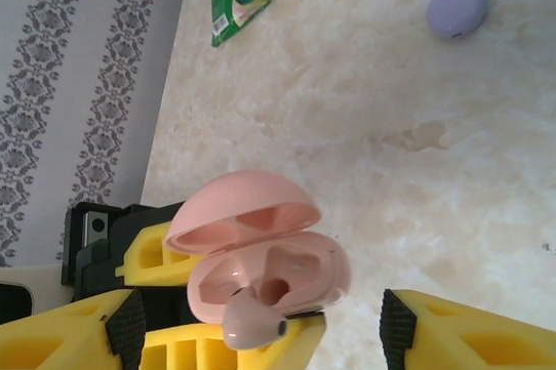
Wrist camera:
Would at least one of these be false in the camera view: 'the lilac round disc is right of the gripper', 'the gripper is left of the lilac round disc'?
no
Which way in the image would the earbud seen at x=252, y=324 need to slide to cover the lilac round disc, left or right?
right
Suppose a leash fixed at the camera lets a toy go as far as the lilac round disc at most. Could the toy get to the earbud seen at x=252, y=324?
yes
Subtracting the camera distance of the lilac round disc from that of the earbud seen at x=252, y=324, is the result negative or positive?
negative
